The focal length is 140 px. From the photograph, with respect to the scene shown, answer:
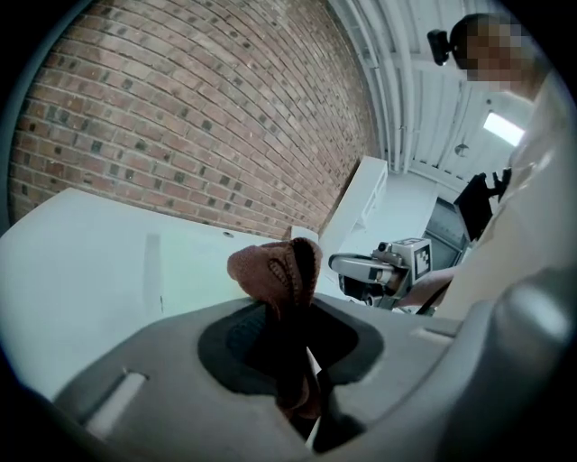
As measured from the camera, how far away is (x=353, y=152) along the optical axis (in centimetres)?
125.5

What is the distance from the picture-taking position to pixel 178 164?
42.7cm

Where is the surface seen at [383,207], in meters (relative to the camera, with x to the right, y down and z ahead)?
(1.761, -0.394, 2.181)

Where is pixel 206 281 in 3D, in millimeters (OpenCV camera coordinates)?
(-214, 140, 317)

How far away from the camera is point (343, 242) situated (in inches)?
50.77

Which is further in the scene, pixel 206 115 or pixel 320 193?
pixel 320 193

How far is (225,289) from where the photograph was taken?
33.2cm

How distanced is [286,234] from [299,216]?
189 mm

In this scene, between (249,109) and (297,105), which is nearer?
(249,109)

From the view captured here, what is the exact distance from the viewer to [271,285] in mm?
89

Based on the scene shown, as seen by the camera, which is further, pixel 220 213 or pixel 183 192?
pixel 220 213

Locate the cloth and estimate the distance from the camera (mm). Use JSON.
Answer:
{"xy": [275, 272], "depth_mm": 90}

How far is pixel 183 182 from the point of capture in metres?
0.47

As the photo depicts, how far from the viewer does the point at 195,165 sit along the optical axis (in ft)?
1.55

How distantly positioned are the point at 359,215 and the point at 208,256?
4.256ft

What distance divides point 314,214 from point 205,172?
974 mm

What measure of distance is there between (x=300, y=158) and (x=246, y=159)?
38.6cm

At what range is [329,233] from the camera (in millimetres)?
1388
